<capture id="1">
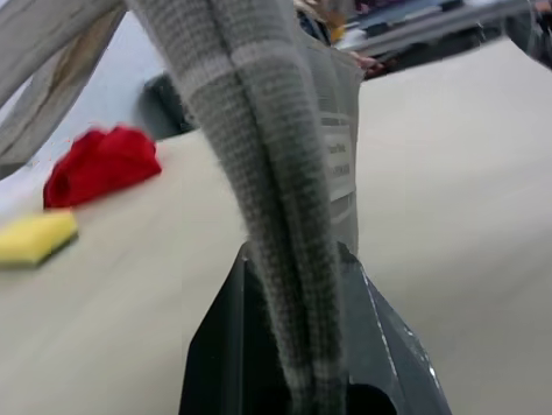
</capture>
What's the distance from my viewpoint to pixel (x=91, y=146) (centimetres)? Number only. 64.2
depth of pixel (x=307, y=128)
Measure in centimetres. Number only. 5.8
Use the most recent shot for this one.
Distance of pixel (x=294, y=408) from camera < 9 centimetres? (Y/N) Y
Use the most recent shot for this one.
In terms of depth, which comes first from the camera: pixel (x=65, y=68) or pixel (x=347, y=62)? pixel (x=65, y=68)
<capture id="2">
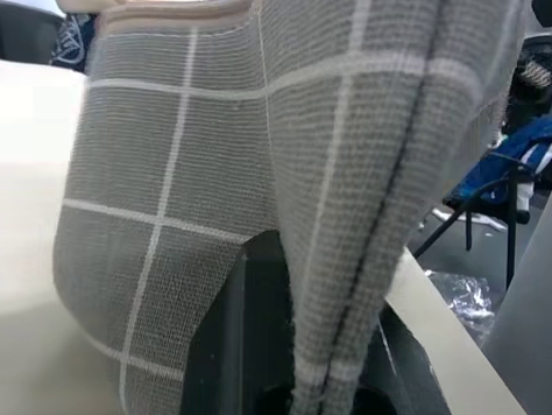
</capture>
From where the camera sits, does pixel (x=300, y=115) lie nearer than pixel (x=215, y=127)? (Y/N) Y
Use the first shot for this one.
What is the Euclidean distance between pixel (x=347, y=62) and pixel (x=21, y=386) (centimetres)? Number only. 28.5
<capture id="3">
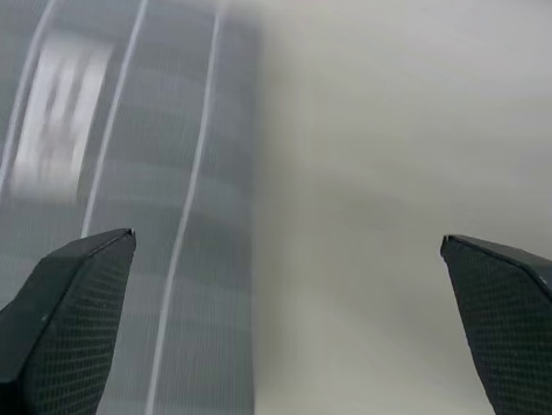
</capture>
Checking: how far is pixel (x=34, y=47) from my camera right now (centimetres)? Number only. 24.7
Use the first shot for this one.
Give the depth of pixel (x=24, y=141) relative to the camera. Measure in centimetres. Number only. 10.2
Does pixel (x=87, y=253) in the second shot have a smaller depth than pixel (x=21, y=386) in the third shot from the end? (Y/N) Y
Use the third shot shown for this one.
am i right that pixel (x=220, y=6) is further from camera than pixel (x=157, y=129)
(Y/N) Y
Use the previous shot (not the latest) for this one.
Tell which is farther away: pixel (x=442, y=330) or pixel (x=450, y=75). pixel (x=442, y=330)
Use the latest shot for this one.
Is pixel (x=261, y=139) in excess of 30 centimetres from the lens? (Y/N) N
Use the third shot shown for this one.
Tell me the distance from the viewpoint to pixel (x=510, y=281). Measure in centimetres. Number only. 7.8
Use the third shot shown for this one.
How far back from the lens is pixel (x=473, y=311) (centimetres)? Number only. 9.1
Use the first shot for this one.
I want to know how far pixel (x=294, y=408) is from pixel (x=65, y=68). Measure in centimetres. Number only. 8.6
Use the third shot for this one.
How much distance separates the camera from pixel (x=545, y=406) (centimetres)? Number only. 6.9
